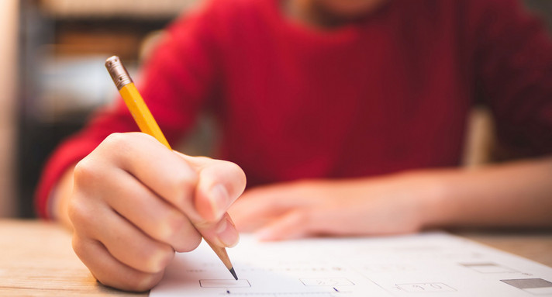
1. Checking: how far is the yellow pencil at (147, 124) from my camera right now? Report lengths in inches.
10.8 in.
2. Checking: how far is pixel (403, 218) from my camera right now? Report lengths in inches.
15.8 in.
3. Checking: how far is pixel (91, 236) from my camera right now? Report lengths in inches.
10.4 in.
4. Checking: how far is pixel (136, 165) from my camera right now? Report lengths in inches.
9.9 in.
